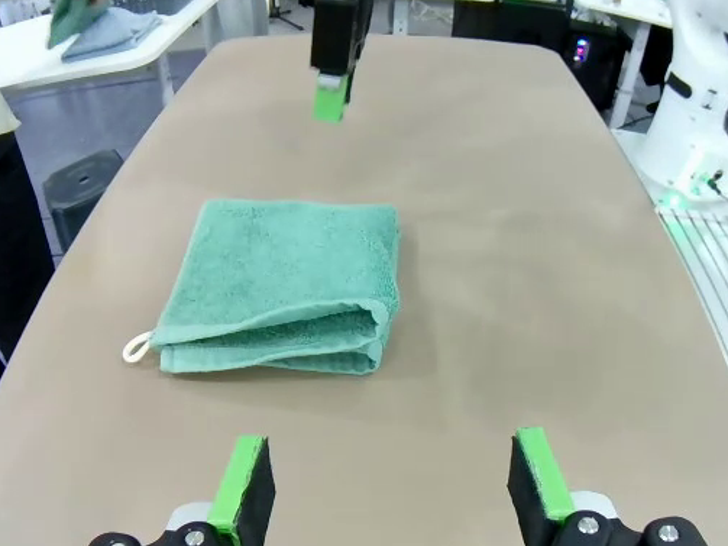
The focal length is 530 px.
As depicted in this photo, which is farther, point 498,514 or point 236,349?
point 236,349

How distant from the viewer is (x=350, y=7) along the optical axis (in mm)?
314

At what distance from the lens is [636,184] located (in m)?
0.54

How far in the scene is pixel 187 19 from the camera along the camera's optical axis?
102.7 cm

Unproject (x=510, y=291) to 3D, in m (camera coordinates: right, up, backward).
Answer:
(0.119, -0.015, -0.417)

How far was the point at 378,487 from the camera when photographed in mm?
301

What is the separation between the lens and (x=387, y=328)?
0.37 metres

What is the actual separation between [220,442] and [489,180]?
0.37 meters

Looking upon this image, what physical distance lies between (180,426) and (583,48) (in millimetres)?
2207

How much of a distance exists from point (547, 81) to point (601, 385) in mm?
549

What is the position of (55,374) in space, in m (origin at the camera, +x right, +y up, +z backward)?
(-0.244, -0.075, -0.360)

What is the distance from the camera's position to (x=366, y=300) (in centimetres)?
37.0

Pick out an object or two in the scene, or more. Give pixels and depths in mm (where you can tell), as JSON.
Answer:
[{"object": "green cloth", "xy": [68, 12]}, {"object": "grey-blue towel", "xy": [115, 34], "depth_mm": 859}]

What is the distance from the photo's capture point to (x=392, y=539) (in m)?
0.28

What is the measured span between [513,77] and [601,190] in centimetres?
29.7

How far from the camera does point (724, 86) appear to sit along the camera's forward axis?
0.64m

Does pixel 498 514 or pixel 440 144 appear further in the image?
pixel 440 144

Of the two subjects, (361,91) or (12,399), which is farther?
(361,91)
